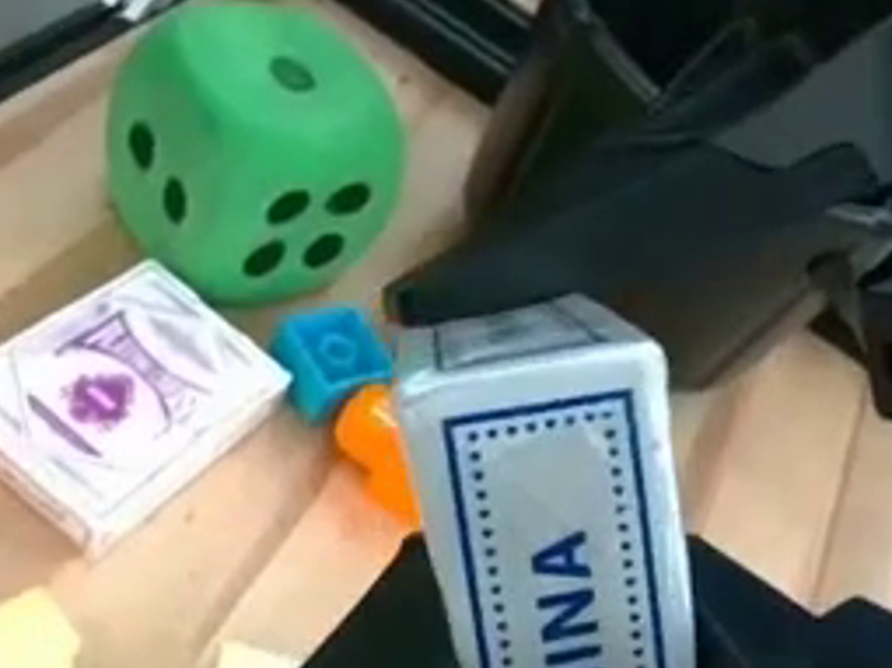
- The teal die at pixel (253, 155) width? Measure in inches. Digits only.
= 4.1
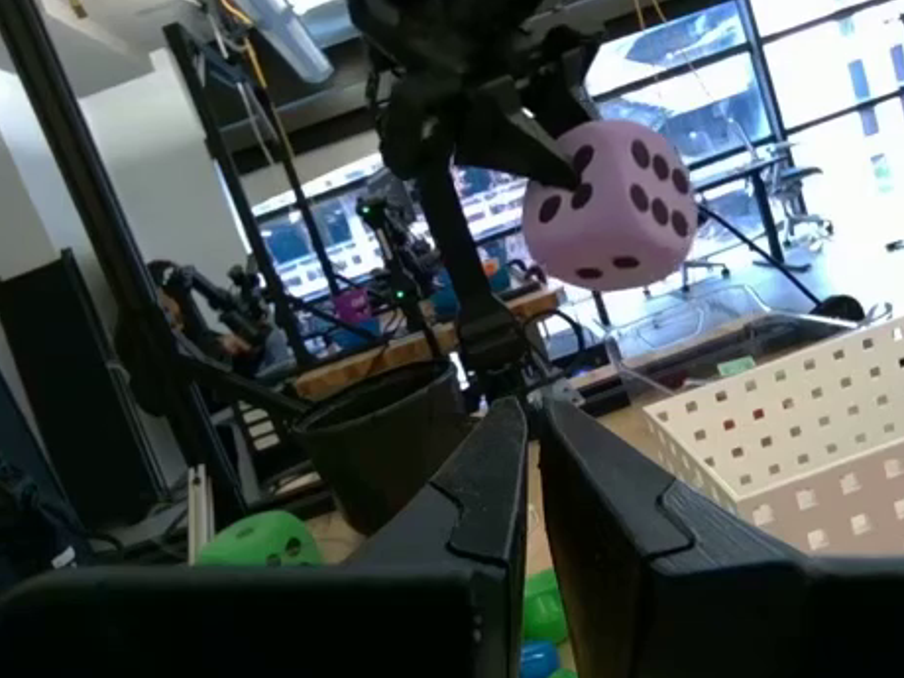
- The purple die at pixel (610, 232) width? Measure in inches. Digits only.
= 4.0
